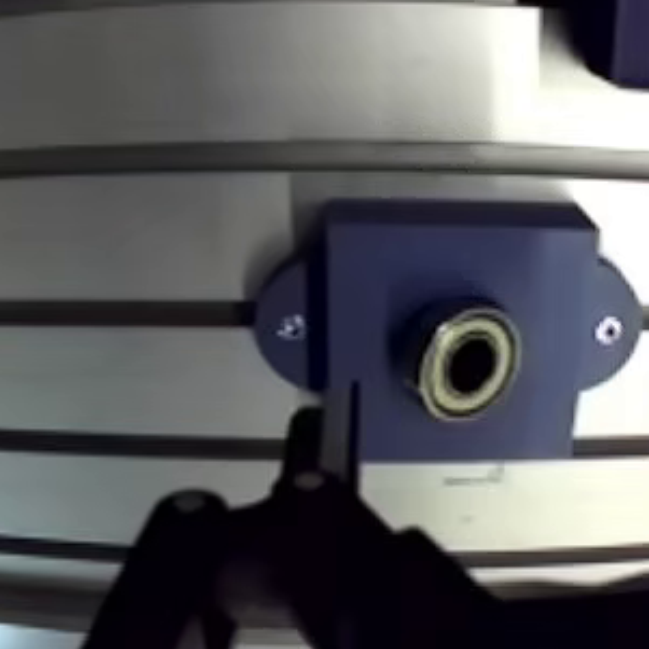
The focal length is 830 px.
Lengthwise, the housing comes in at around 12 cm.
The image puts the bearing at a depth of 23 cm.
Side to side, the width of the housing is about 8 cm.
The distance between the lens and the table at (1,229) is 24 cm.
